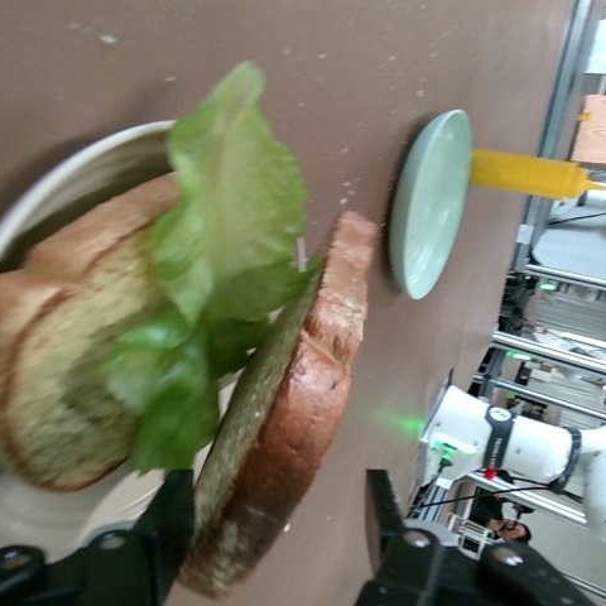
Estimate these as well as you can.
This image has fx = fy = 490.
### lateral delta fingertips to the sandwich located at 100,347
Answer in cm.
left: 6.4

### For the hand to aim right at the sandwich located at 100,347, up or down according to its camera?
up

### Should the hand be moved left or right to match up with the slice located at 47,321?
left

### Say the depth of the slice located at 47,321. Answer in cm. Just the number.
14.6

